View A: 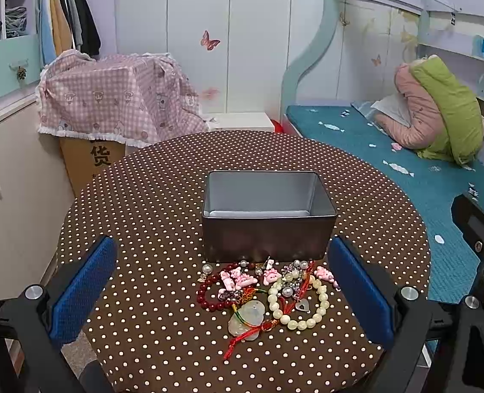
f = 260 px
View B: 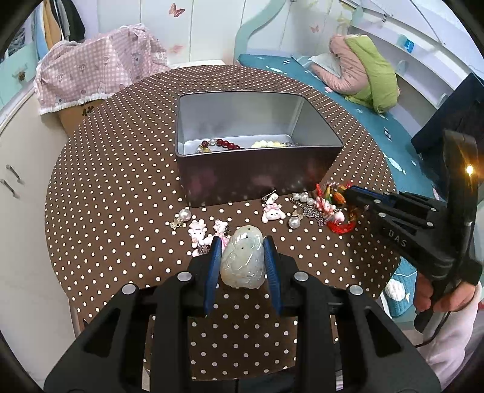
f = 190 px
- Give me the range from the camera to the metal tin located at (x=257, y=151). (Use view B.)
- Approx. 0.128m
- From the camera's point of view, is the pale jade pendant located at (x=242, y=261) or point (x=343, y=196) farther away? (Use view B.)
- Point (x=343, y=196)
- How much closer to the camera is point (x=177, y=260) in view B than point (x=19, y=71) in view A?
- 0.575m
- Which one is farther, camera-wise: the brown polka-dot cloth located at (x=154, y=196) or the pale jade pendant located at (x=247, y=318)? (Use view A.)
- The brown polka-dot cloth
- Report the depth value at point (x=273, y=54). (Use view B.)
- Approx. 1.324m
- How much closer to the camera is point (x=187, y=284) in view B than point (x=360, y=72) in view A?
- 1.544m
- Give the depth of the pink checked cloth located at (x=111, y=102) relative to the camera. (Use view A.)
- Approx. 0.920m
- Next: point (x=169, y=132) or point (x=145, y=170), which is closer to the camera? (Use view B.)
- Point (x=145, y=170)
